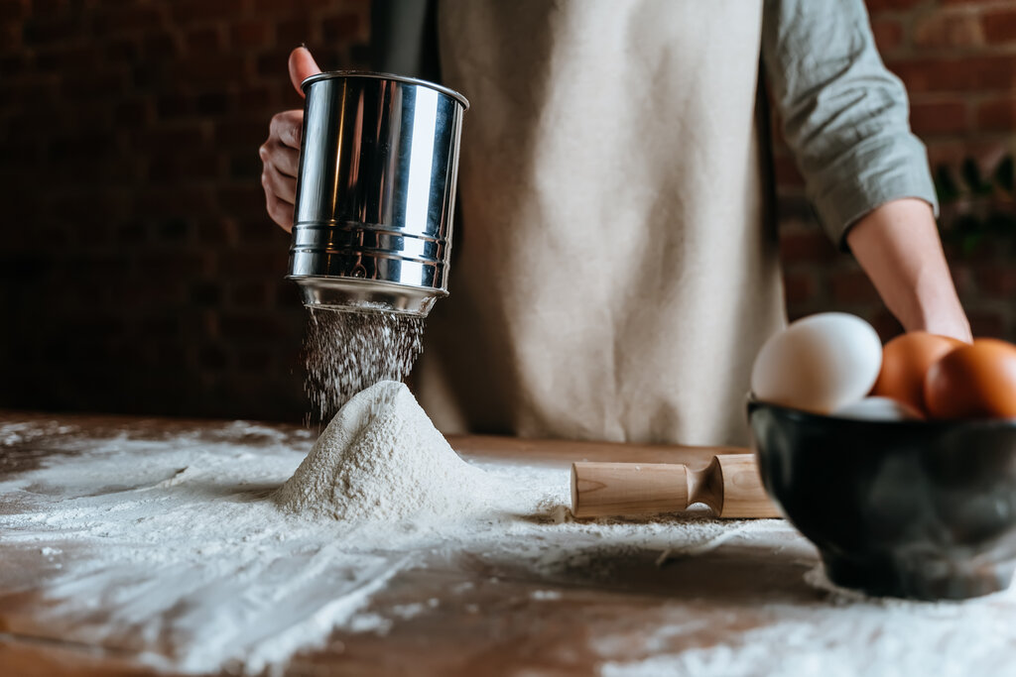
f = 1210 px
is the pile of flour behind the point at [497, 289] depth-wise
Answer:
No.
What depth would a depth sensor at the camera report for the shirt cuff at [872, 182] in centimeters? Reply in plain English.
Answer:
In camera coordinates, the shirt cuff at [872, 182] has a depth of 104.6cm.
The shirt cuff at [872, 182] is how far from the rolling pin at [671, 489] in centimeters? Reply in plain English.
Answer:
The segment joining the rolling pin at [671, 489] and the shirt cuff at [872, 182] has a length of 44.7cm.
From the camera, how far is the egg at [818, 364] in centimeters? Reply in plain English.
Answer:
The distance between the lens and the egg at [818, 364] is 58.5cm.
